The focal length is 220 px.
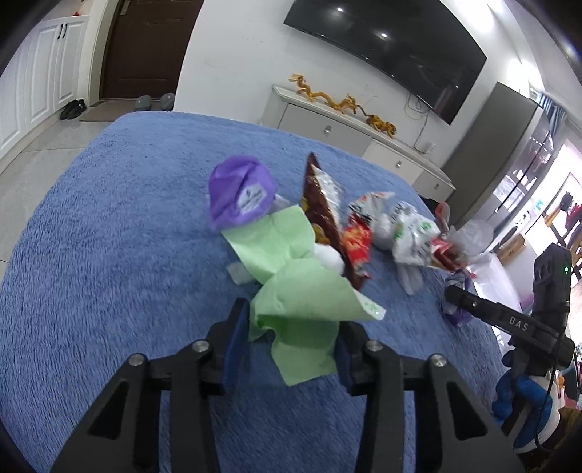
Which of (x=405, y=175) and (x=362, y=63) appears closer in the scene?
(x=362, y=63)

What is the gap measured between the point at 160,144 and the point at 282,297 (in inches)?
10.20

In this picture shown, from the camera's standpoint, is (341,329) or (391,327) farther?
(391,327)

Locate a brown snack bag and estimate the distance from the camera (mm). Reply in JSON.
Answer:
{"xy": [320, 204], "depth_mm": 197}

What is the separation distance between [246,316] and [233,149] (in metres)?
0.24

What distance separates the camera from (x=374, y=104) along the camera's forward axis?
1298mm

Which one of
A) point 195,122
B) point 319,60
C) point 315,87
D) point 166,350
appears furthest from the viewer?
point 315,87

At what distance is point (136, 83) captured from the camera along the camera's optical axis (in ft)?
4.11

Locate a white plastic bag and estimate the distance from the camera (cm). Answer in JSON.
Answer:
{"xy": [407, 233], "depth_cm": 19.0}

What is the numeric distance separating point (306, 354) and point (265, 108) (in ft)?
4.88

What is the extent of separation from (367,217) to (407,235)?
0.141 ft

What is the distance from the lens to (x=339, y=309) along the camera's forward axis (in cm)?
8.6

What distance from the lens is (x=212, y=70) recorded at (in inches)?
39.13

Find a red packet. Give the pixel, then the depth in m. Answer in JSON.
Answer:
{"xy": [358, 244], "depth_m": 0.178}

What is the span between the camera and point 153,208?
0.560 feet

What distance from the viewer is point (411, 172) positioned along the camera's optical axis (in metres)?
1.50

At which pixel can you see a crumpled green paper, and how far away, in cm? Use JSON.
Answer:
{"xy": [302, 298], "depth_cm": 9.3}

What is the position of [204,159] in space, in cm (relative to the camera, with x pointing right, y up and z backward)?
(-10.0, 10.3, -24.1)

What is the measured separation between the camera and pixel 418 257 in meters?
0.19

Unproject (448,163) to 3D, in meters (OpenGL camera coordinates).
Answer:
(1.681, 0.860, -1.782)

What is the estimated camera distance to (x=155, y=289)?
0.13 metres

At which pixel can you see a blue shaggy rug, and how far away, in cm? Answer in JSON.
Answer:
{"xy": [109, 237], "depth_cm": 13.6}

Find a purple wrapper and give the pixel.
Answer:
[240,197]
